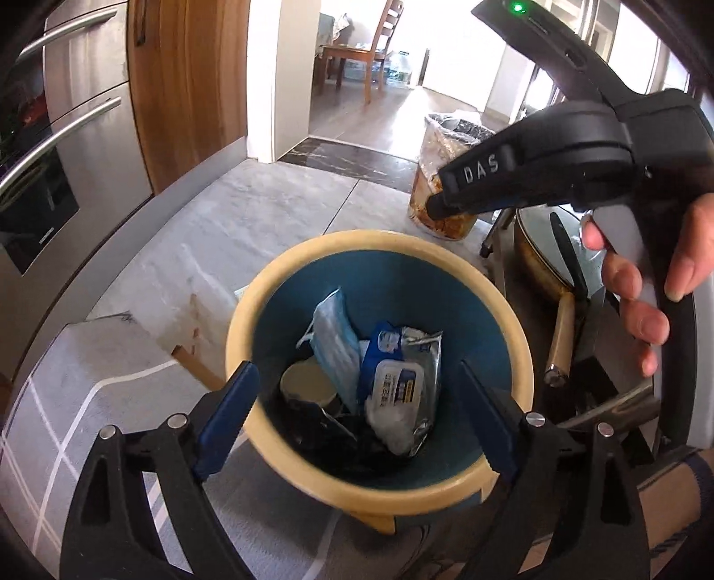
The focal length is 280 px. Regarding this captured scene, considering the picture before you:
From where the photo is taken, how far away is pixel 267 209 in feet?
2.292

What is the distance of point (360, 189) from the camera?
0.810 metres

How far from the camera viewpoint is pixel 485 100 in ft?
7.427

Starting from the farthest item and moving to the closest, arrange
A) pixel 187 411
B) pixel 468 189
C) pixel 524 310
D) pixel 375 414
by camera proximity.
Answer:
pixel 524 310 > pixel 375 414 > pixel 187 411 > pixel 468 189

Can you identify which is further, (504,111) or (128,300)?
(504,111)

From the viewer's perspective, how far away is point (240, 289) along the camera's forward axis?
1.746ft

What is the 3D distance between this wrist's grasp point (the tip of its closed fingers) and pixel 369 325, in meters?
0.236

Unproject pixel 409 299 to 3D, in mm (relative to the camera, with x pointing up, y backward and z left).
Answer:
(-8, -321, -68)

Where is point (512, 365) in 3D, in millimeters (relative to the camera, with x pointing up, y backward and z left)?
(-65, -208, -143)

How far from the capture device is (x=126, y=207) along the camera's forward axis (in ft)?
1.499

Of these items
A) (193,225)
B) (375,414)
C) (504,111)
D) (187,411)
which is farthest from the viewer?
(504,111)

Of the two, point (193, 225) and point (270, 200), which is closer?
point (193, 225)

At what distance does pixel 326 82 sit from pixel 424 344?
8.727 feet

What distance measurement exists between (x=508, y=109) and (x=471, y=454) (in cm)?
340.6

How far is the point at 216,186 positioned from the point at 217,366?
59.6cm

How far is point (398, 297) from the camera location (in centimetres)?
32.3

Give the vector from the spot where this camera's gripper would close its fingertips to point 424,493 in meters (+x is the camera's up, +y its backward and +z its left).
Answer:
(-0.091, -0.003, -0.045)

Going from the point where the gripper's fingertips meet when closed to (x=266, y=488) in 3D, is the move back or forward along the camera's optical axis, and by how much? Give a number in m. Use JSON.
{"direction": "forward", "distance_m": 0.051}

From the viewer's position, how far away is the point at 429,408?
32.3cm

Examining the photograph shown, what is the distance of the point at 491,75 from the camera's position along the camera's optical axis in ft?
6.618

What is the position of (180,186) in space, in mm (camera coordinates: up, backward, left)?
(297, -617, 481)

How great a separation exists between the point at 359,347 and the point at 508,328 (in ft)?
0.638

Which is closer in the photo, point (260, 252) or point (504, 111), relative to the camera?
point (260, 252)

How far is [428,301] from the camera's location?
1.015 ft

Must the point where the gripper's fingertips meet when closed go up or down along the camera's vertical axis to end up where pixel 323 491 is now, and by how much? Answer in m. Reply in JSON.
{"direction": "down", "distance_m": 0.081}

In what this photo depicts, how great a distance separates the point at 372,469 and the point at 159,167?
0.763 metres

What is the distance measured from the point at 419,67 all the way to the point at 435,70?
25.5 cm
